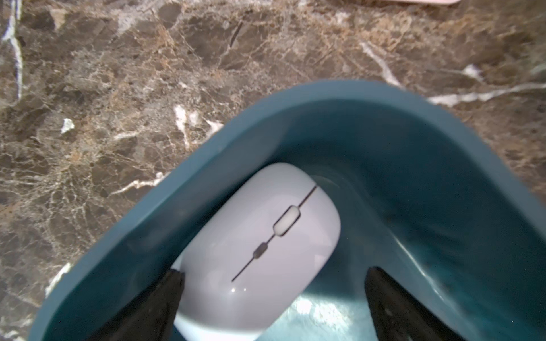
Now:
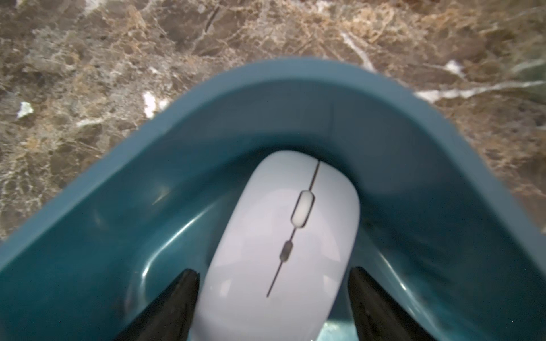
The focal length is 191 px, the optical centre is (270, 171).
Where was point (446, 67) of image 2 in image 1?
[464, 72]
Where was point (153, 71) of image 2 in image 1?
[182, 86]
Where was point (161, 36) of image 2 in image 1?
[189, 52]
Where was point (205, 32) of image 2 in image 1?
[230, 47]
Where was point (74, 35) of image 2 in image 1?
[108, 54]
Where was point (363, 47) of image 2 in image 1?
[382, 56]
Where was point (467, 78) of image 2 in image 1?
[485, 81]
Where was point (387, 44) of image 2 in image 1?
[405, 52]
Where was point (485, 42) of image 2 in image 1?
[503, 45]
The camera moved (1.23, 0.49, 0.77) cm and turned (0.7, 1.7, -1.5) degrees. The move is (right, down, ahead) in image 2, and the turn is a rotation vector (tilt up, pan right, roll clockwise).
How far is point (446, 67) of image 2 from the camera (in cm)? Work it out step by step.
Same point in image 1: (464, 72)
Lens distortion: small, but non-square pixels can throw off triangulation
Depth by eye ≈ 10.9 cm
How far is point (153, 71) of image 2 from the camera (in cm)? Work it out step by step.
Same point in image 1: (182, 86)
Lens distortion: small, but non-square pixels can throw off triangulation
Depth by eye ≈ 12.1 cm
